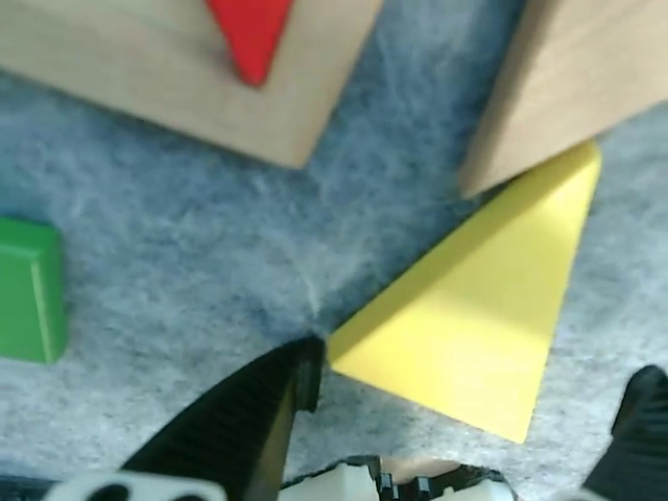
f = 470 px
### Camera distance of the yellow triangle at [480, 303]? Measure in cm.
8.8

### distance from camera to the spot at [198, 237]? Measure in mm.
89

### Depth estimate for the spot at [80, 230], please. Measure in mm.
87

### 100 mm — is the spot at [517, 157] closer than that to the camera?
Yes

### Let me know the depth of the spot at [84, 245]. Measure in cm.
8.9

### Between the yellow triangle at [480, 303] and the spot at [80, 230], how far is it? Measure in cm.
7.5

